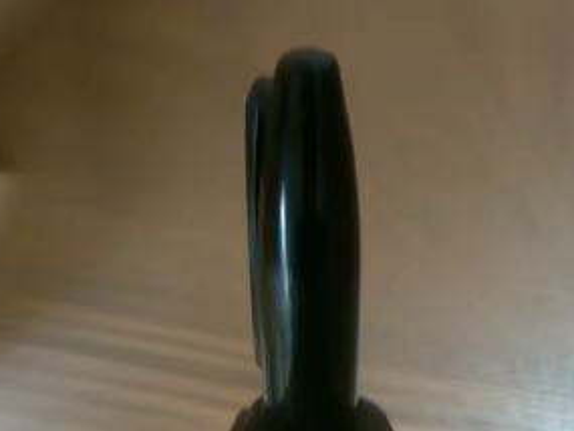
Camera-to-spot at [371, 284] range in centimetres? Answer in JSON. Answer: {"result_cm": 24.3}
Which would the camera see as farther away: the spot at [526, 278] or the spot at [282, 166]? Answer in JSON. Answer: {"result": "spot at [526, 278]"}
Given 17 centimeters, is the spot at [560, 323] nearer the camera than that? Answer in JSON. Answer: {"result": false}
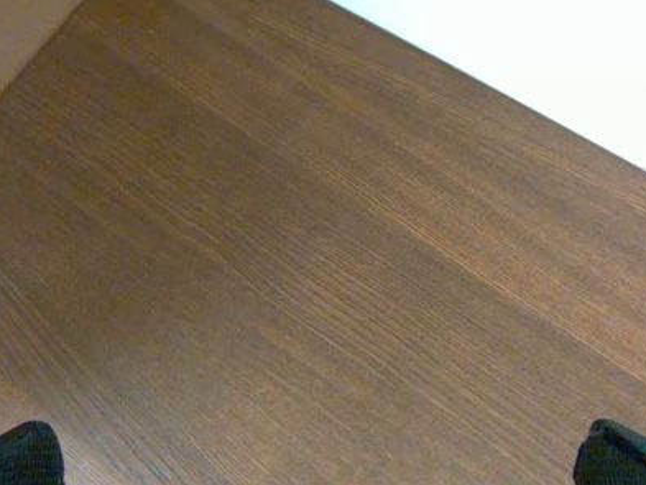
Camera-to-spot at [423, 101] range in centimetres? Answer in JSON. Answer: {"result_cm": 46.3}
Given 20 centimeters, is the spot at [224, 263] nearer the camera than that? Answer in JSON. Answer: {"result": false}
